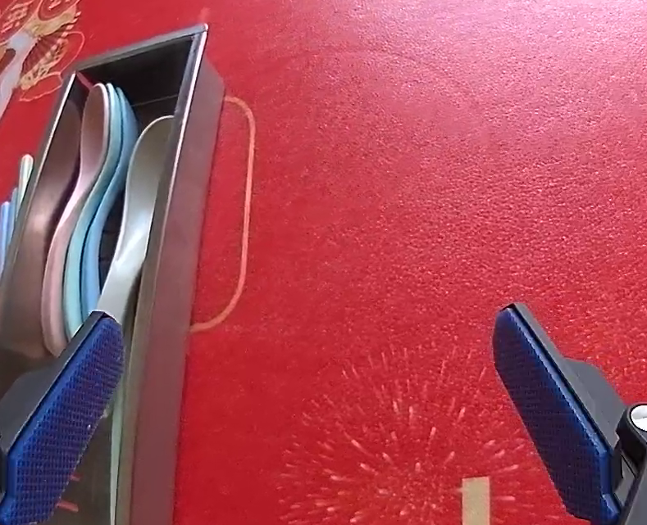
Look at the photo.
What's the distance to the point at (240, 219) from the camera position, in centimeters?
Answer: 23.0 centimeters
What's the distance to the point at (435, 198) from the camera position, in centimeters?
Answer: 20.7 centimeters
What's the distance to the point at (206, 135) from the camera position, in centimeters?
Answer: 23.6 centimeters
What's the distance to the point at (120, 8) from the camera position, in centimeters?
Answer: 33.1 centimeters
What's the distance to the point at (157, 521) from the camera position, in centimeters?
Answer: 17.1 centimeters
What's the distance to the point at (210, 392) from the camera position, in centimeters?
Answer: 20.4 centimeters
